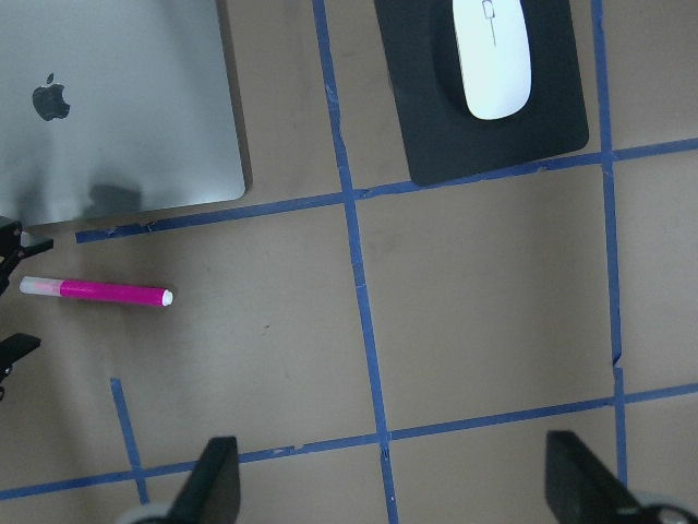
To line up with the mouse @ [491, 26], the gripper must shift right.
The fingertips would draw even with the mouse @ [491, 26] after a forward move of 277 mm.
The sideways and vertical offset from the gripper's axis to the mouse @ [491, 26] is 100 mm right and 223 mm up.
